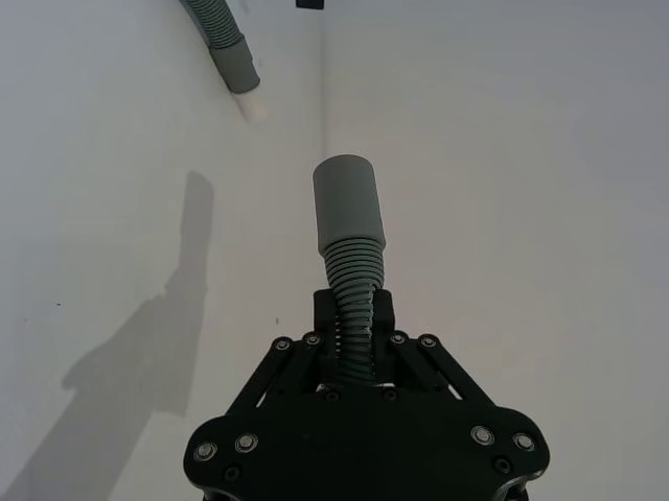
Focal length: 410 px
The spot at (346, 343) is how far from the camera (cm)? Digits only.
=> 16.0
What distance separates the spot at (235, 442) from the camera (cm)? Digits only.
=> 10.6
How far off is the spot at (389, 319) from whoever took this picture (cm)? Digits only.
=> 15.9
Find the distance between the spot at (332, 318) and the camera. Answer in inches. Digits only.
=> 6.4
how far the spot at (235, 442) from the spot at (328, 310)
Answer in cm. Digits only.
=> 6.8
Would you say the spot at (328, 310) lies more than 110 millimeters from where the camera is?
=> yes
